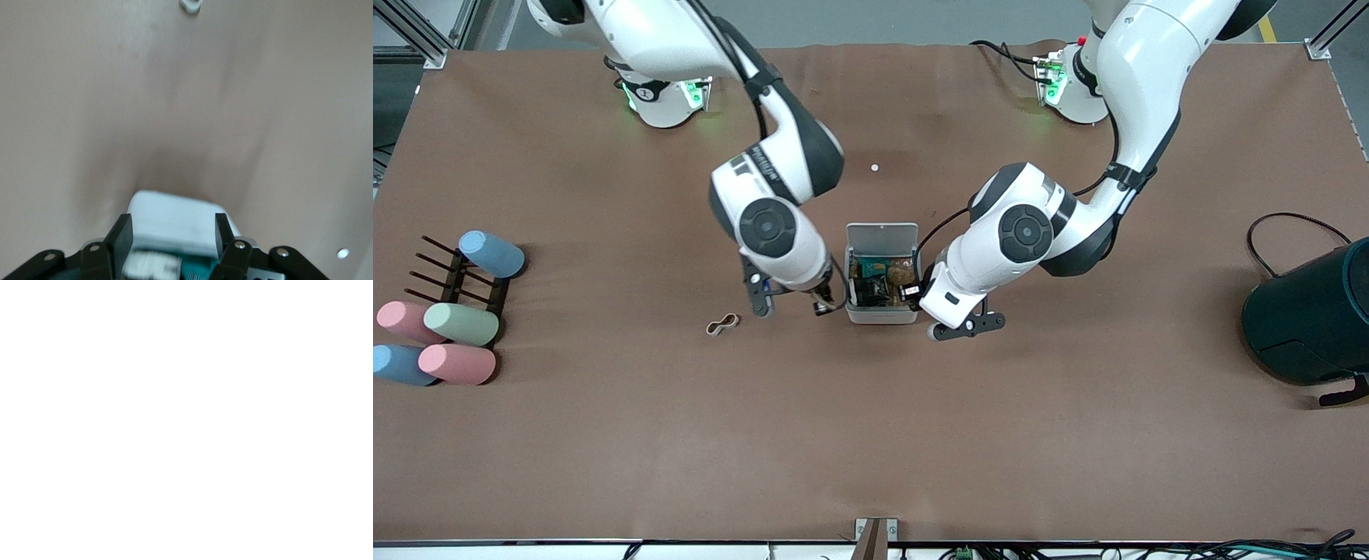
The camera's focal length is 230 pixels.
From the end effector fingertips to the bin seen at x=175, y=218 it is 10.3 centimetres.
